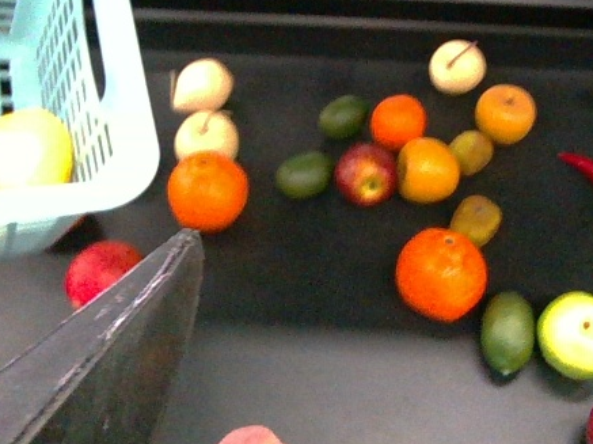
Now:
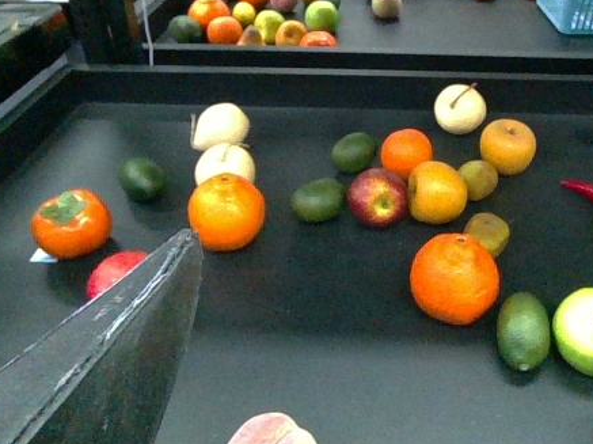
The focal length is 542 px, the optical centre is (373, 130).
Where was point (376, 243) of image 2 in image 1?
[363, 225]
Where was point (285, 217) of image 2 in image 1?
[269, 193]
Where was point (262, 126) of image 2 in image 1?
[246, 82]
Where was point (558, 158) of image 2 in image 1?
[557, 125]
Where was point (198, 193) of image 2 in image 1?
[179, 173]
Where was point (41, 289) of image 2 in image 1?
[20, 271]
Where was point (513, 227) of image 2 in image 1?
[504, 209]
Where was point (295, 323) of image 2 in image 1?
[278, 314]
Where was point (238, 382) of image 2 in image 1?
[221, 377]
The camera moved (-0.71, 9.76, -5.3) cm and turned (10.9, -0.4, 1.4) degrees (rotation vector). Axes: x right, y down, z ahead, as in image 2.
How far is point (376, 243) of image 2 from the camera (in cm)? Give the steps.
Same point in image 1: (363, 225)
Lens distortion: small
With the camera's turn undone = (363, 225) rotated by (-10.9, 0.4, -1.4) degrees = (370, 336)
Parallax in y = 336 - 243 = 93 px
Pixels from centre = 336 - 130 = 206 px
Depth = (focal length × move down - pixels from centre × move ahead) / parallax = (542 × 9.76 - 206 × (-5.3)) / 93 = (5289.92 - (-1091.8)) / 93 = 6381.72 / 93 = 68.6 cm
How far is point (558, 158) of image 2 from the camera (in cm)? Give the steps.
Same point in image 1: (557, 125)
Lens distortion: small
With the camera's turn undone = (557, 125) rotated by (-10.9, 0.4, -1.4) degrees = (565, 225)
Parallax in y = 225 - 158 = 67 px
Pixels from centre = 225 - 130 = 95 px
Depth = (focal length × move down - pixels from centre × move ahead) / parallax = (542 × 9.76 - 95 × (-5.3)) / 67 = (5289.92 - (-503.5)) / 67 = 5793.42 / 67 = 86.5 cm
